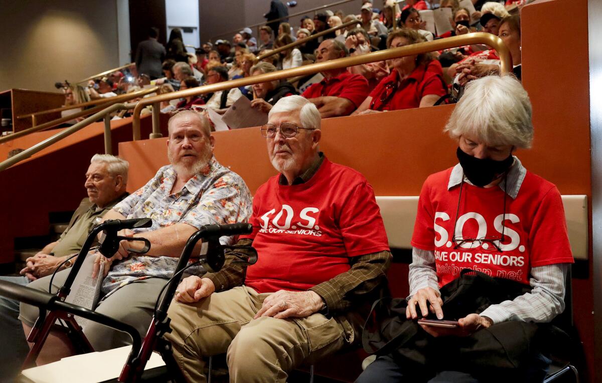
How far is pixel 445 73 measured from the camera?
4031mm

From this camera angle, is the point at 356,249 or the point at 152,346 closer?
the point at 152,346

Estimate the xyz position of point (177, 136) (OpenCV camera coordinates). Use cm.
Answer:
(-64, -28, 264)

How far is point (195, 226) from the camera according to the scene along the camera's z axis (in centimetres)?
227

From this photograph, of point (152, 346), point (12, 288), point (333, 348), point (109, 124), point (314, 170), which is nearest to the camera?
point (12, 288)

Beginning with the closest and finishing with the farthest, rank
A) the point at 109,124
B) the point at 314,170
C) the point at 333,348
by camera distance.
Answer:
the point at 333,348, the point at 314,170, the point at 109,124

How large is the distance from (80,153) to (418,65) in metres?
3.87

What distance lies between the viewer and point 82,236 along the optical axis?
314cm

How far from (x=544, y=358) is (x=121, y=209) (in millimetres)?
2095

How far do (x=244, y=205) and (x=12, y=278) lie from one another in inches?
64.2

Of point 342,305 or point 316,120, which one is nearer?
point 342,305

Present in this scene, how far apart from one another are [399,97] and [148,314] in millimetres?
1902

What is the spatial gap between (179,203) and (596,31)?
6.20ft

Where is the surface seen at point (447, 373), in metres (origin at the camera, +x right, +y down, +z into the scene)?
(0.40, 0.50, 1.40)

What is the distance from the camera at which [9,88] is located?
10430 mm

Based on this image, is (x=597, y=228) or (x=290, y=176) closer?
(x=597, y=228)

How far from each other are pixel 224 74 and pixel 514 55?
12.9 feet

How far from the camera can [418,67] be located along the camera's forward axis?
3.10m

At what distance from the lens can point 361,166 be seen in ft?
8.25

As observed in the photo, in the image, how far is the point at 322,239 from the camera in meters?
1.98

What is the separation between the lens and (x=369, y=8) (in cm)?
786

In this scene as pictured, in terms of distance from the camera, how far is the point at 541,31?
1.90 m

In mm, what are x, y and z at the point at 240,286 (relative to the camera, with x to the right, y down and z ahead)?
(-247, 390, 2092)
